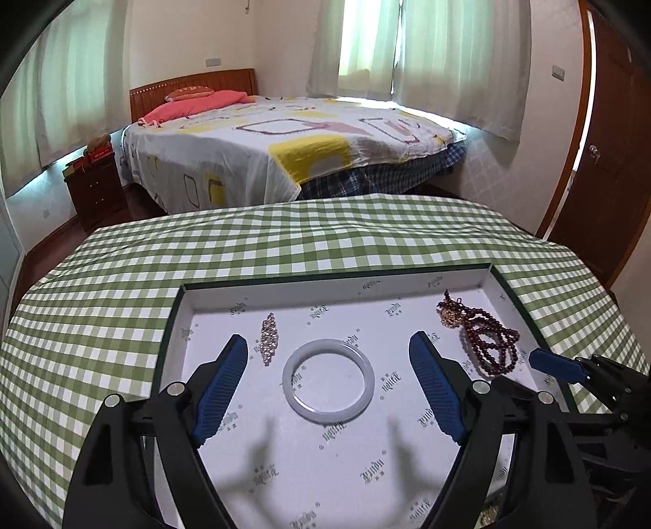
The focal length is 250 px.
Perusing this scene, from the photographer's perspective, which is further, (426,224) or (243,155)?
(243,155)

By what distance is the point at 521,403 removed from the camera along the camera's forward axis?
62 mm

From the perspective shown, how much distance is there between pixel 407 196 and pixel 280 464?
0.47 metres

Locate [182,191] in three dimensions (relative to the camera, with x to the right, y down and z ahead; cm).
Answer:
(-51.0, -28.3, 73.1)

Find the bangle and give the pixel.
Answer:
(328, 381)

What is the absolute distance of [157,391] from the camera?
5.06 inches

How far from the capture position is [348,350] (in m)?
0.20

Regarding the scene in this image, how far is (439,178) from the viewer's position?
1.54m

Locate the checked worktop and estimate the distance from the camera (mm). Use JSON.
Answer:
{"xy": [285, 252], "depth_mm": 292}

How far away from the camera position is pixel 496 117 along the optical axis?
1.01 meters

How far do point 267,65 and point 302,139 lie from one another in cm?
235.4

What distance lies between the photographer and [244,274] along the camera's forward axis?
10.43 inches

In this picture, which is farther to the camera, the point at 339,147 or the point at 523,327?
the point at 339,147

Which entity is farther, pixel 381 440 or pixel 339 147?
pixel 339 147

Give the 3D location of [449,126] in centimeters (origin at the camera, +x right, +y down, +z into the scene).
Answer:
(78.8, -95.7, 129.8)

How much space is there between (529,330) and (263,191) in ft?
1.56

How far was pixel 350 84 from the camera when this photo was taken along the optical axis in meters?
1.44

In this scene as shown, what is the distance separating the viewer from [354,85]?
1.43m

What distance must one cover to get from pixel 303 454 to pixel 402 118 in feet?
4.51

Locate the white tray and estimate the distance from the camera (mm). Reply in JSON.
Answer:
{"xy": [326, 287], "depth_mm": 226}
